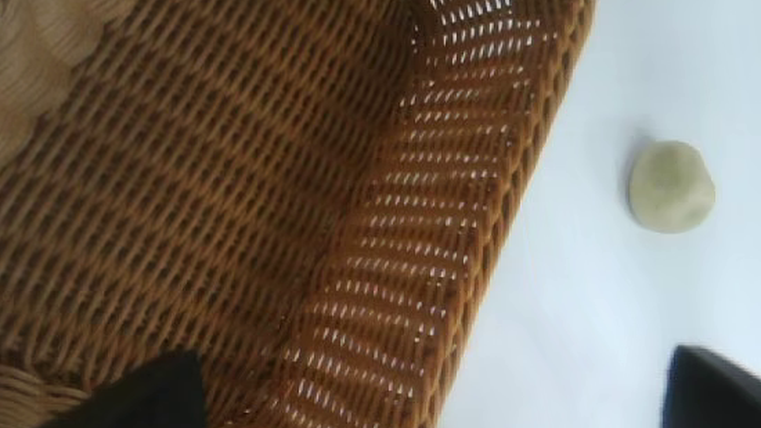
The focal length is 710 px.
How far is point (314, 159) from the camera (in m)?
0.313
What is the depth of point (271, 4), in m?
0.298
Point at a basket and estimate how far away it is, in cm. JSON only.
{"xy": [276, 175], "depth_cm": 30.2}
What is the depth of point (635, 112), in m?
0.478
